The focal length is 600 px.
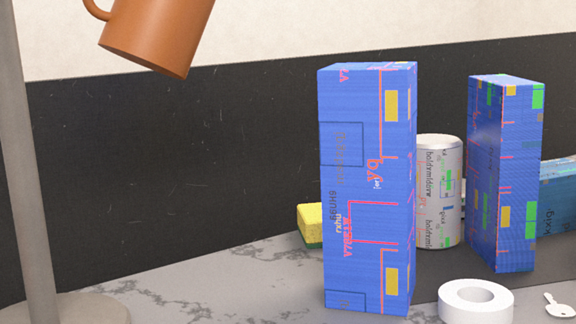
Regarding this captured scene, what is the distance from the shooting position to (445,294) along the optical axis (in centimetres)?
53.0

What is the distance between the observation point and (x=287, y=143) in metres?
1.073

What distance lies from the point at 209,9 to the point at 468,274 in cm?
37.1

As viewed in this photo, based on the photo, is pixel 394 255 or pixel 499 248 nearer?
pixel 394 255

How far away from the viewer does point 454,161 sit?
647 millimetres

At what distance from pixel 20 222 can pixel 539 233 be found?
1.802 ft

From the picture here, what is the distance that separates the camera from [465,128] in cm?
132.3

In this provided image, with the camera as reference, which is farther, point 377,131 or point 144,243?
point 144,243

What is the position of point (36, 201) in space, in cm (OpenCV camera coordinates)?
(-20.2, 3.2, 48.2)

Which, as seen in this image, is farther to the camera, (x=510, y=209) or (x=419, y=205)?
(x=419, y=205)

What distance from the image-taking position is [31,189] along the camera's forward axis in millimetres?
478

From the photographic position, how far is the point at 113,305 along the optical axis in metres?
0.549

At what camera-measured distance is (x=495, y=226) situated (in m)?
0.599

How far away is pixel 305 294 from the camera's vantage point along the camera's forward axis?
58.4 cm

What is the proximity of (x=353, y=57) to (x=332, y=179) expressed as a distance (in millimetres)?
641

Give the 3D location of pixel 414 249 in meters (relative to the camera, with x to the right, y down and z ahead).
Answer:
(0.120, 0.083, 0.571)

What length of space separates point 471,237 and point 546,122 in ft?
3.066

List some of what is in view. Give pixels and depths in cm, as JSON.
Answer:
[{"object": "can", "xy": [438, 191], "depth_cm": 65.0}, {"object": "box", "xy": [368, 184], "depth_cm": 51.1}, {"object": "key", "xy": [558, 309], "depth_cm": 52.8}]
